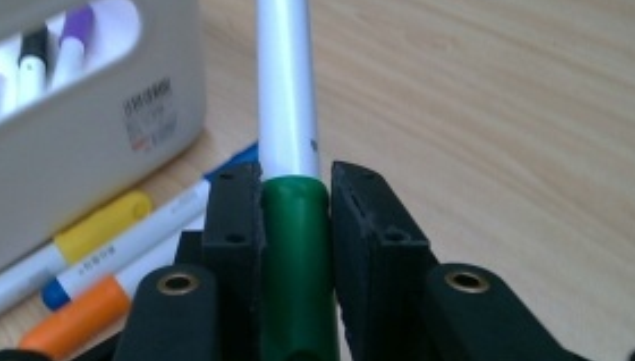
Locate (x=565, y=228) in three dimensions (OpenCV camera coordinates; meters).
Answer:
(0.119, 0.023, 0.256)

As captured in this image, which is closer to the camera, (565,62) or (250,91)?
(250,91)

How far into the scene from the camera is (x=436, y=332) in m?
0.067

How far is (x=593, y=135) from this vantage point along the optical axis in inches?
11.66

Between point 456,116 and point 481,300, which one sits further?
point 456,116

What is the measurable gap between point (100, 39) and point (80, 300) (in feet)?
0.617

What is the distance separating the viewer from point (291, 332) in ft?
0.274

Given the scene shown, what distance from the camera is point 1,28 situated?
137 millimetres

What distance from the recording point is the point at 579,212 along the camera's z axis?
263 mm

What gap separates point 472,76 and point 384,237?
0.887ft

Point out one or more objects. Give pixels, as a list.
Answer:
- green marker (289, 101)

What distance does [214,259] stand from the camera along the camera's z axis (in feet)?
0.232

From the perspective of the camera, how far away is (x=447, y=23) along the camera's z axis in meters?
0.352

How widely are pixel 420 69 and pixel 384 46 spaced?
1.18 inches

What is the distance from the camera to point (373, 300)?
0.076 meters

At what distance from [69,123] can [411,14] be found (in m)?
0.257

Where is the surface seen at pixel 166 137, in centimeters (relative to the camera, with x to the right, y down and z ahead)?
(-7.3, -2.1, 23.0)

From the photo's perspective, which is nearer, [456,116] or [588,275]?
[588,275]
